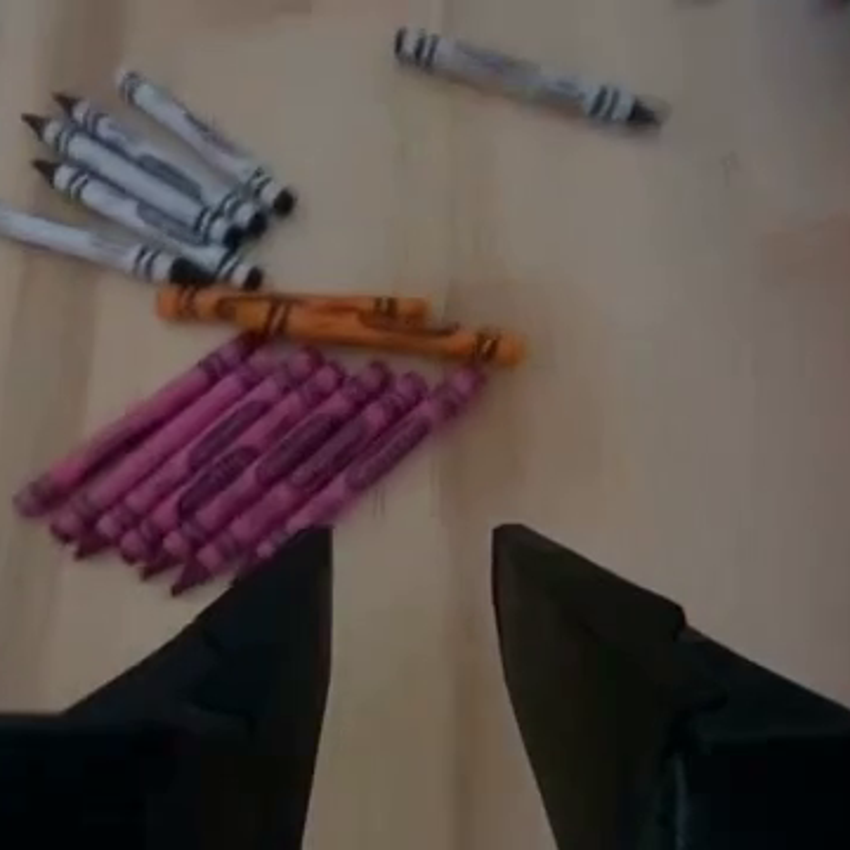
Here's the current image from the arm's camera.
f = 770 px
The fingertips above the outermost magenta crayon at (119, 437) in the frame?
No.
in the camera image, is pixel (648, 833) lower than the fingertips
Yes.
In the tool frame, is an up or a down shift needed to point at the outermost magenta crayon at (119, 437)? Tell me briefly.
Go down.
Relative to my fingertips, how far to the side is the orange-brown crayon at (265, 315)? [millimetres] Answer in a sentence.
With respect to the gripper tips, the lateral displacement of the orange-brown crayon at (265, 315) is 37 millimetres to the left.
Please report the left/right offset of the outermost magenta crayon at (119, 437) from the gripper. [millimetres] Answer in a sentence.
The sideways correction needed to align the end effector with the outermost magenta crayon at (119, 437) is 81 millimetres to the left.
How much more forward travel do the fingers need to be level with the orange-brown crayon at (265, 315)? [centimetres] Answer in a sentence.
Moving straight along its axis, the tool tip reaches the level of the orange-brown crayon at (265, 315) after 13 centimetres.
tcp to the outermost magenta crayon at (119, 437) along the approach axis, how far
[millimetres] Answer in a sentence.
To be level with the outermost magenta crayon at (119, 437), the gripper must still advance 114 millimetres.
